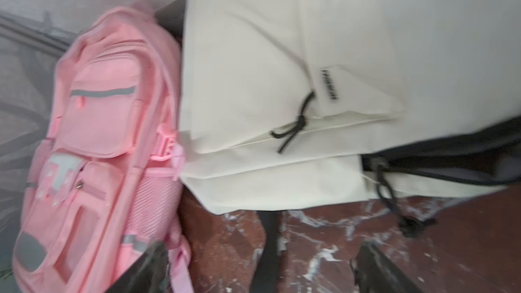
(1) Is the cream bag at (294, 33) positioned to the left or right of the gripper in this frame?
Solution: Right
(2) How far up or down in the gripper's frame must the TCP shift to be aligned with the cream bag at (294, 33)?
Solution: Up 5.1 cm
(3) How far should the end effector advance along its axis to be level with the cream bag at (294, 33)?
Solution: ~20.1 cm
